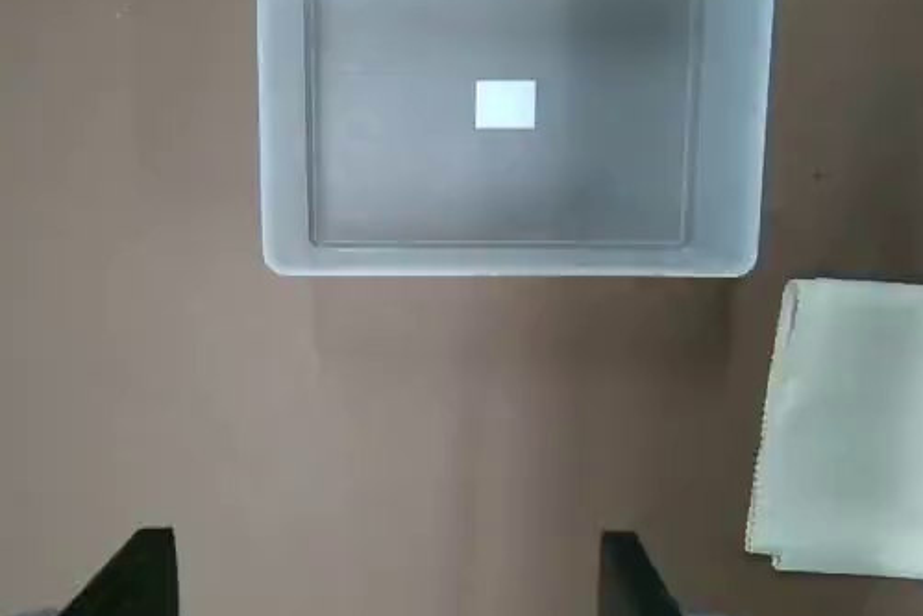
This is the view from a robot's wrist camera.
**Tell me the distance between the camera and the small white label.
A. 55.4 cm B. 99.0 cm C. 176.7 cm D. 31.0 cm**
A. 55.4 cm

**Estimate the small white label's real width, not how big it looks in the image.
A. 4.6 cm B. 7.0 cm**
A. 4.6 cm

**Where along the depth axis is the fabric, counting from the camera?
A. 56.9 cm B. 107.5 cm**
A. 56.9 cm

